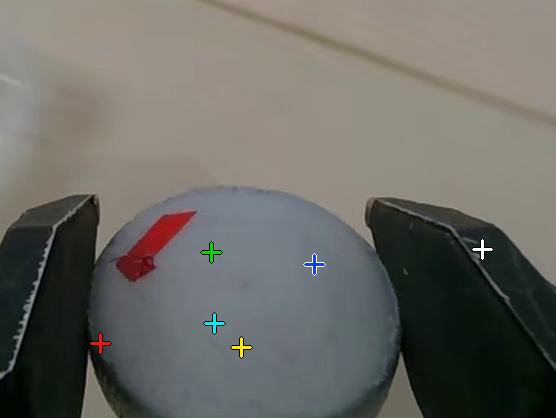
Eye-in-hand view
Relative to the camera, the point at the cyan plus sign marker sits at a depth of 8.0 cm.
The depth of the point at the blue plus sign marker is 8.8 cm.
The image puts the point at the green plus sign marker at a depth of 8.7 cm.
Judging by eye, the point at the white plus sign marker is 7.6 cm from the camera.
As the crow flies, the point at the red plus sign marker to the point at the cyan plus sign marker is 1.6 cm.
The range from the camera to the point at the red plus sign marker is 8.1 cm.
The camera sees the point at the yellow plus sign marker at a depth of 7.9 cm.
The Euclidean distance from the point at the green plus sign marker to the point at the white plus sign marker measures 3.5 cm.
